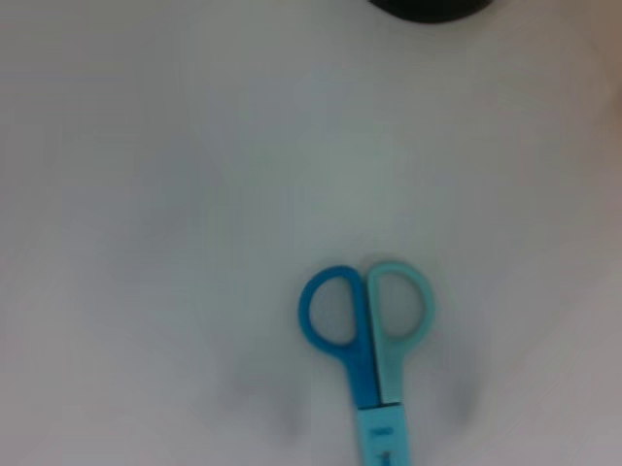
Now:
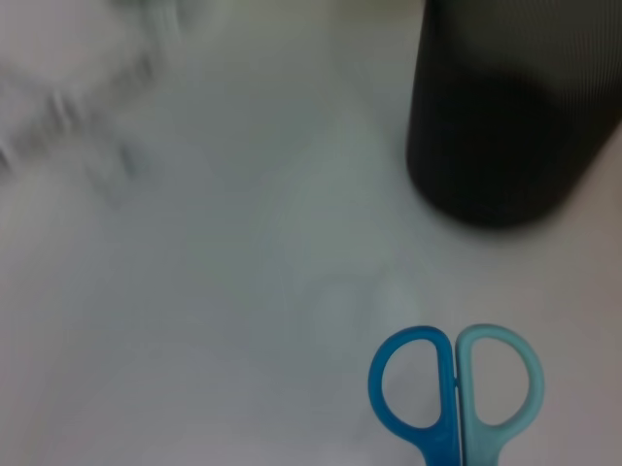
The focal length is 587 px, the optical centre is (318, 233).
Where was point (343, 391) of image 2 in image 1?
[270, 190]
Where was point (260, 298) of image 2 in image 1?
[177, 92]
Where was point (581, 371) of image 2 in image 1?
[507, 164]
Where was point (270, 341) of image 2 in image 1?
[190, 139]
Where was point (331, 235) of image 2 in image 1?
[255, 21]
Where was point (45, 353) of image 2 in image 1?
out of view
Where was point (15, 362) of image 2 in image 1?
out of view
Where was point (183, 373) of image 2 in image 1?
[96, 173]
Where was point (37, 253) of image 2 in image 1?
out of view
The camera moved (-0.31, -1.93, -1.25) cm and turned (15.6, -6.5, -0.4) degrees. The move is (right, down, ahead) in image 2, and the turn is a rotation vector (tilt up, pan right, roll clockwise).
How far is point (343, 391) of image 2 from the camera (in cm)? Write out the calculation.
In image 1: (270, 190)
Lens distortion: small
With the camera's turn undone = (270, 190) rotated by (-15.6, 6.5, 0.4) degrees = (337, 351)
Parallax in y = 351 - 391 = -40 px
Pixels from centre = 351 - 233 = 118 px
Depth = (focal length · move down - pixels from centre · move ahead) / parallax = (587 · (-1.93) - 118 · (-1.25)) / (-40) = (-1132.91 - (-147.5)) / (-40) = -985.41 / (-40) = 24.6 cm
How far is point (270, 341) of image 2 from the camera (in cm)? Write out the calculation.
In image 1: (190, 139)
Lens distortion: small
With the camera's turn undone = (190, 139) rotated by (-15.6, 6.5, 0.4) degrees = (259, 300)
Parallax in y = 300 - 341 = -41 px
Pixels from centre = 300 - 233 = 67 px
Depth = (focal length · move down - pixels from centre · move ahead) / parallax = (587 · (-1.93) - 67 · (-1.25)) / (-41) = (-1132.91 - (-83.75)) / (-41) = -1049.16 / (-41) = 25.6 cm
